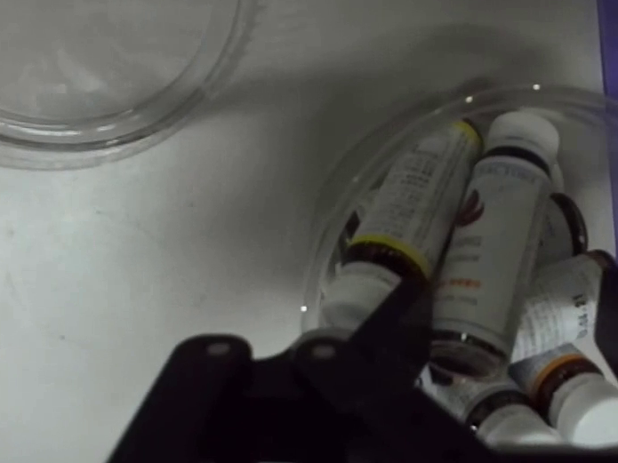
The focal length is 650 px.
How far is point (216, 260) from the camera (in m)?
0.225
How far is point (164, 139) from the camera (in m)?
0.209
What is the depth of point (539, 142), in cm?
20.6
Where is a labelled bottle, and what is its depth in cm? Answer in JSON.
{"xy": [488, 260], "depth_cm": 17.4}
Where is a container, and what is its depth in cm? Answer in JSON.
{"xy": [38, 34], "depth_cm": 19.2}
